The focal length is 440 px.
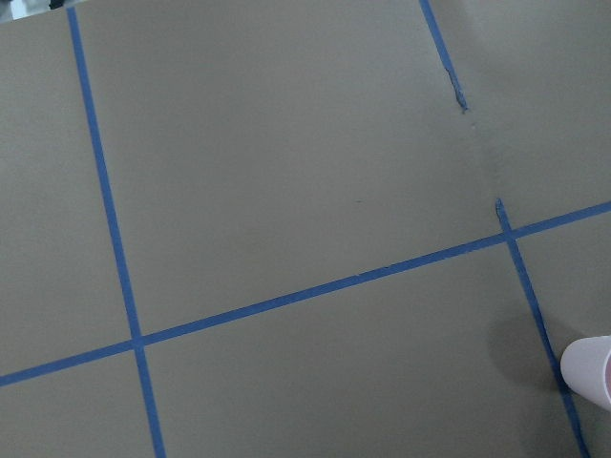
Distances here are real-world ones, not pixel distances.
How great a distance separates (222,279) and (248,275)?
0.027 meters

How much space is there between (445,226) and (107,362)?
37.2cm

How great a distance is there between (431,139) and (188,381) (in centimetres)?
35.7

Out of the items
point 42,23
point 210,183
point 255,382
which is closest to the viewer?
point 255,382

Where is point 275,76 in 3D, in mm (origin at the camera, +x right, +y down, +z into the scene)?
(-34, -173, 497)

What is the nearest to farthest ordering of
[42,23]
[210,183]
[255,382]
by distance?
[255,382], [210,183], [42,23]

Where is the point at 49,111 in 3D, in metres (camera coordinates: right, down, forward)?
(-0.283, -0.133, 0.489)

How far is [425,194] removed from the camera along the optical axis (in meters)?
0.474

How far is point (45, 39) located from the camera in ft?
1.654

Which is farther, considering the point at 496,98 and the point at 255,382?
the point at 496,98

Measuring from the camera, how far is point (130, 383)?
440mm

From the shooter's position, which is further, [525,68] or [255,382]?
[525,68]

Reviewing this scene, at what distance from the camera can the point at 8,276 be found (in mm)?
457

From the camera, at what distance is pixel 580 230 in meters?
0.467

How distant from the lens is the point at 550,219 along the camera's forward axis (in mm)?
469

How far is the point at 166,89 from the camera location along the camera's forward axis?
494 mm

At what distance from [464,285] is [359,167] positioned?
0.165 m

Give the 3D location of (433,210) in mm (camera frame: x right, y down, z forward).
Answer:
(136, -22, 471)

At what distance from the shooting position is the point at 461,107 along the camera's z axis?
1.611ft

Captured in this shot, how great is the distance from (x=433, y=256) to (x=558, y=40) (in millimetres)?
292

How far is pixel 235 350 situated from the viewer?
446 mm

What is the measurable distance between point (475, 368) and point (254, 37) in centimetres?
42.9

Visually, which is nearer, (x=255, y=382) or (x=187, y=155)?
(x=255, y=382)
